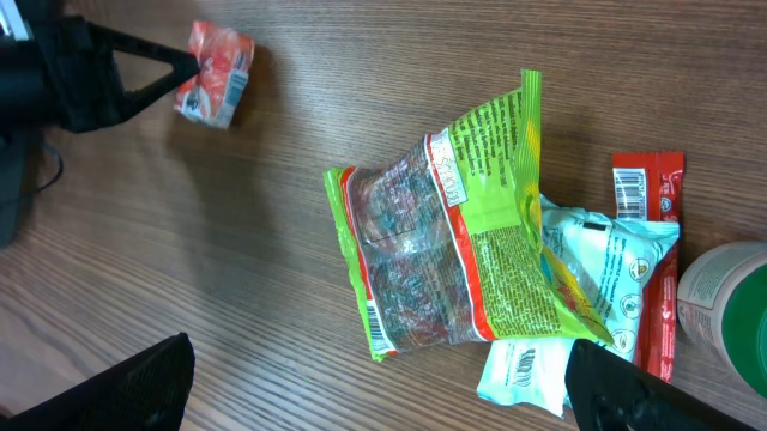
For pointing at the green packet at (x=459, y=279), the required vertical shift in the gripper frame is down.
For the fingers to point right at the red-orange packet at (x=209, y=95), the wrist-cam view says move up.
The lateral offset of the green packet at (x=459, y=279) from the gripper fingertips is 44 millimeters to the right.
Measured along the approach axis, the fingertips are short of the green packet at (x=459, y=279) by 114 millimeters.
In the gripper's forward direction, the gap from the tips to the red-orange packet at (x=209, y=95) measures 242 millimeters.
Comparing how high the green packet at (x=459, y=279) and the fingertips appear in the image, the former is higher.
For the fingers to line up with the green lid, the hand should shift 141 millimeters to the right.
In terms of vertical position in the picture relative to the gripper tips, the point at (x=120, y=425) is further down.
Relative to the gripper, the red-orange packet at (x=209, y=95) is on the left.
